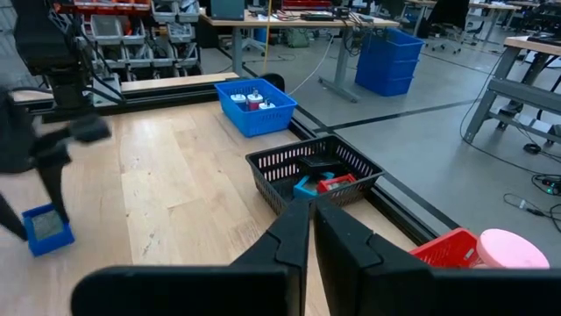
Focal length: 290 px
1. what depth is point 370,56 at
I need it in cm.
302.8
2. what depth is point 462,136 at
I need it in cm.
242.4
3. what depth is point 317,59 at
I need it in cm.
403.6
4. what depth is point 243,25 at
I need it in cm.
192.8
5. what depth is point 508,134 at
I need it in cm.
250.4
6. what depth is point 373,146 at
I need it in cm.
221.1
